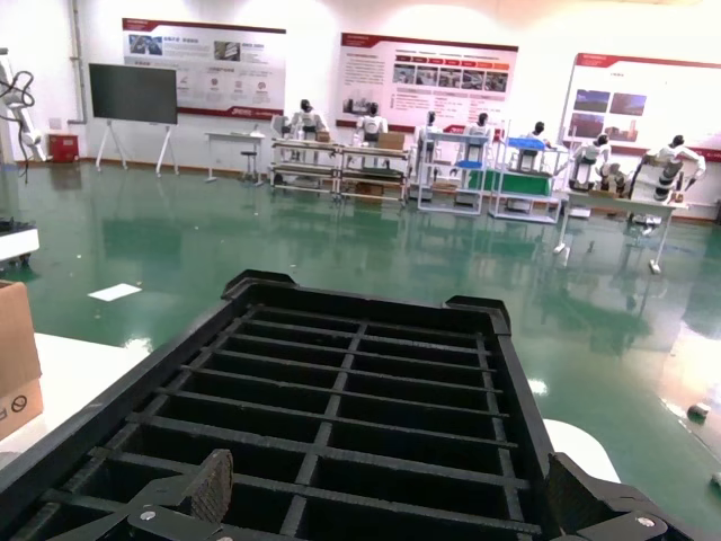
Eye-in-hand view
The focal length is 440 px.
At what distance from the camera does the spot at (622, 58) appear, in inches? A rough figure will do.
217 in

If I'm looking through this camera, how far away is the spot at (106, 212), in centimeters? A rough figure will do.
440 cm

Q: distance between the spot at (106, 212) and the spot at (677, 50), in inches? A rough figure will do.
271 in

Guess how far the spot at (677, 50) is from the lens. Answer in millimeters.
5387 mm

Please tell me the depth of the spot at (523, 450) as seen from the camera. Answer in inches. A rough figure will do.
13 in

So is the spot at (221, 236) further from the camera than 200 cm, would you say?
yes

